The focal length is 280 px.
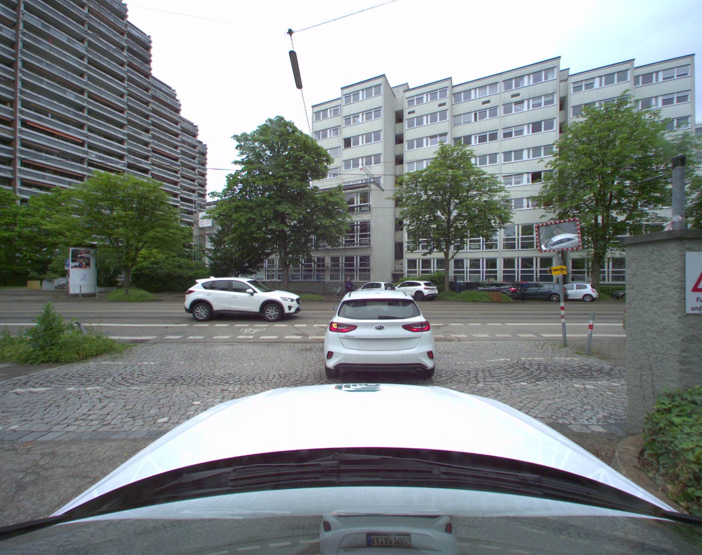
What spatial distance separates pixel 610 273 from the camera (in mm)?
30971

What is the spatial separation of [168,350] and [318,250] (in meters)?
26.4

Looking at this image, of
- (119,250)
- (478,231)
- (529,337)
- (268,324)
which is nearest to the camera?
(529,337)

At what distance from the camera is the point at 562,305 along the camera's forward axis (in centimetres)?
689

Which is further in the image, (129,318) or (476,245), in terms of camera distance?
(476,245)

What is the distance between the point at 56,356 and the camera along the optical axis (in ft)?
18.3

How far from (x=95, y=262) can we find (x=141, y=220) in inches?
200

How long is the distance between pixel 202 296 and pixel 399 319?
9.09m

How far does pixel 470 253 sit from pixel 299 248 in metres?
21.6

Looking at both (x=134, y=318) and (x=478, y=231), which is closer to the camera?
(x=134, y=318)

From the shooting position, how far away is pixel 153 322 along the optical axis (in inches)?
413

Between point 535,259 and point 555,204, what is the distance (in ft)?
21.0

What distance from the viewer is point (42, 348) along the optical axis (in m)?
5.56

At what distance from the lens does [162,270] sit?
28100mm

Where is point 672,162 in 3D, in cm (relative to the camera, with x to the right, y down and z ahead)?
(305, -107, 261)

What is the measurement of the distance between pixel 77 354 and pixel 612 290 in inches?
1537

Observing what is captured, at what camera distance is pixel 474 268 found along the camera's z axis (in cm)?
3353

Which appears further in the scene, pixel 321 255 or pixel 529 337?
pixel 321 255

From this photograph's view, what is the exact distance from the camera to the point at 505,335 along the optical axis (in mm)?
8334

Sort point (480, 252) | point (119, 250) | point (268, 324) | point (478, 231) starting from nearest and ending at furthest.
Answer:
point (268, 324) < point (478, 231) < point (119, 250) < point (480, 252)

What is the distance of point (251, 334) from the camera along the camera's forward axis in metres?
8.58

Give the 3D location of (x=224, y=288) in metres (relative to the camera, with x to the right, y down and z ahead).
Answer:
(-5.31, 0.45, 11.72)

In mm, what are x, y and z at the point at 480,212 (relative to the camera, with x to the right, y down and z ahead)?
(9408, -4662, 20177)
